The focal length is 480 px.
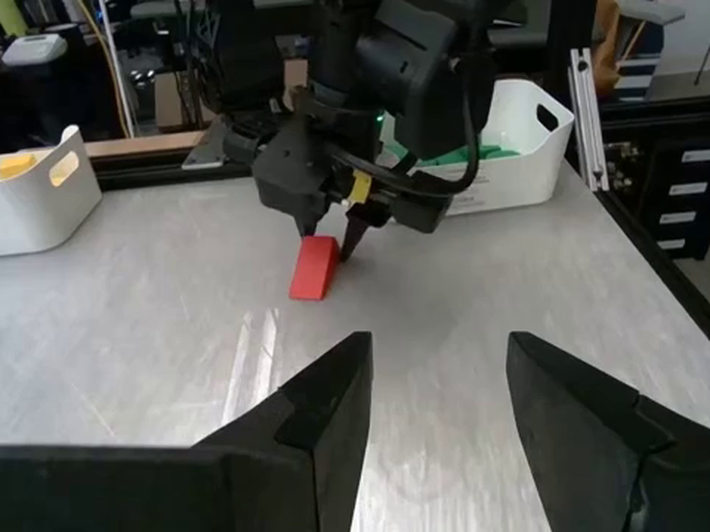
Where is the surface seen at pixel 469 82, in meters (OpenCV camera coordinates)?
(0.060, -0.096, 0.245)

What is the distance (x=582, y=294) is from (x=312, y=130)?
0.757ft

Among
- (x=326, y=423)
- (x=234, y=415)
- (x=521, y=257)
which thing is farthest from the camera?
(x=521, y=257)

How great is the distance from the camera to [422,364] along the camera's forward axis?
32.1 cm

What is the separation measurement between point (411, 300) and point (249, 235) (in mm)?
190

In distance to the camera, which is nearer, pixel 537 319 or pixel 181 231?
pixel 537 319

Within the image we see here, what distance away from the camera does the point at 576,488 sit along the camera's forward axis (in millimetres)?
71

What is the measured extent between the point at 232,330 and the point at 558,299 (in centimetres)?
24.8

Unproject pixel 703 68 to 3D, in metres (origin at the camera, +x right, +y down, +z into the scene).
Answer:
(2.132, -1.211, 2.794)

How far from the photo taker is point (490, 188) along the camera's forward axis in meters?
0.438

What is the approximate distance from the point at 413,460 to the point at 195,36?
427 mm

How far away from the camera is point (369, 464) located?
0.881ft

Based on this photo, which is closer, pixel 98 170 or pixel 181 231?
pixel 181 231

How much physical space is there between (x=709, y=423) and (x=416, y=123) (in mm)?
236

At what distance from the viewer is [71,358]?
1.211ft

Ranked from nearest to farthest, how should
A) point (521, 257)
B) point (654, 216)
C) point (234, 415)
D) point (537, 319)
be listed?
point (234, 415) < point (537, 319) < point (521, 257) < point (654, 216)

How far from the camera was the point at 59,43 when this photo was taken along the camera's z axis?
1766 mm

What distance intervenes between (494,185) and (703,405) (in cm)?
24.2

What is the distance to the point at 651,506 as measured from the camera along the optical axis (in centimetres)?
5.3

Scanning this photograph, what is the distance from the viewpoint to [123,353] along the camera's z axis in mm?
365

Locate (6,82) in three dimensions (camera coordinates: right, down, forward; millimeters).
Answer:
(-1295, -686, 1844)

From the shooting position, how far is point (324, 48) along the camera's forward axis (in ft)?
0.943

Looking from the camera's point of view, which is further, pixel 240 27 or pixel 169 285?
pixel 240 27
